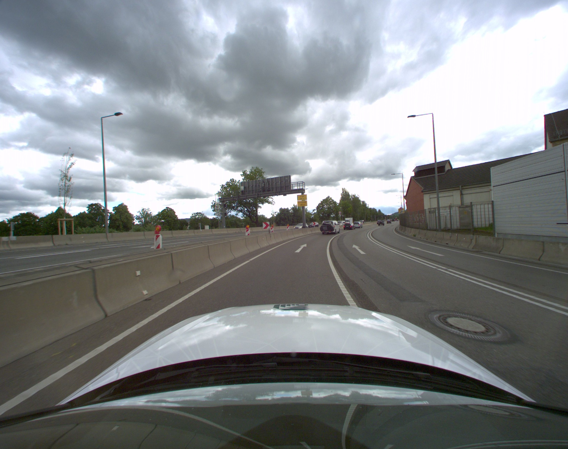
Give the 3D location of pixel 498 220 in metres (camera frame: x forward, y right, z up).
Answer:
(12.85, 12.74, 0.15)

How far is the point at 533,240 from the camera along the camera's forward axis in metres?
9.47

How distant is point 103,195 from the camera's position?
62.4 feet

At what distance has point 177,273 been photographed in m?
5.59

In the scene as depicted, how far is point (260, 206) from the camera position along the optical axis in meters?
55.6

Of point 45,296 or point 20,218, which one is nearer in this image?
point 45,296

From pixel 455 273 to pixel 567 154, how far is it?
8.34 metres

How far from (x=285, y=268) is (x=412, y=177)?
35760 millimetres

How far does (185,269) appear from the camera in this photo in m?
5.98

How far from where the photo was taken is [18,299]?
2.57 m

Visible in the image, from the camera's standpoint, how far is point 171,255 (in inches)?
218

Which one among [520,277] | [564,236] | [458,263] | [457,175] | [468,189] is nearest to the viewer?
[520,277]

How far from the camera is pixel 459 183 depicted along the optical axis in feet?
82.0

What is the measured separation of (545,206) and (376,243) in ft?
29.1

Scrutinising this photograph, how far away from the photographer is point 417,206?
33.5 m

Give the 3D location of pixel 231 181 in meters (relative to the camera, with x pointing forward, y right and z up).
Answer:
(53.59, -14.21, 10.48)

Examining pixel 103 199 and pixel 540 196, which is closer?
pixel 540 196

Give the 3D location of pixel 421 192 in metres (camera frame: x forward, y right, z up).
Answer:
(30.57, 19.19, 4.39)

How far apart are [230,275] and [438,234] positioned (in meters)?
18.6

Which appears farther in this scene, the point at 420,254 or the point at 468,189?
the point at 468,189

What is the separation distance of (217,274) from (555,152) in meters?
15.1

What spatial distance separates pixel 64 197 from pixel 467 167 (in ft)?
147

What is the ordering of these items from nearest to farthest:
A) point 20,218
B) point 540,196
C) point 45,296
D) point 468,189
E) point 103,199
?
point 45,296, point 540,196, point 103,199, point 468,189, point 20,218
